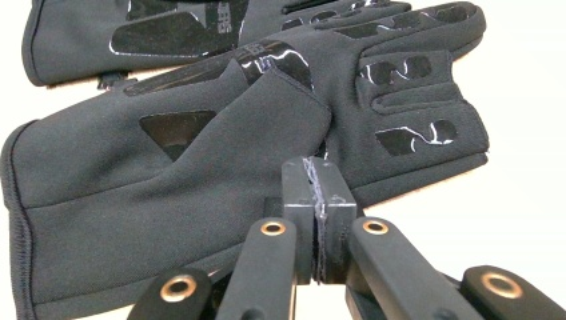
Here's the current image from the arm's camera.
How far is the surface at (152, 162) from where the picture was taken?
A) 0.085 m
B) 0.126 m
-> B
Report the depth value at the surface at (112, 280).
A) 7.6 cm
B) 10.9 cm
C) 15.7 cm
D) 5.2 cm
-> B
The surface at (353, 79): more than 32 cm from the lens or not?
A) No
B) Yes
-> A
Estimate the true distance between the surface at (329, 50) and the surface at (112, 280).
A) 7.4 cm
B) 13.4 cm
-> B
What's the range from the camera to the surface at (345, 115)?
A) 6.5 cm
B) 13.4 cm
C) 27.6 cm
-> B
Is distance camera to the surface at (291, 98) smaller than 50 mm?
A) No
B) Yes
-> A
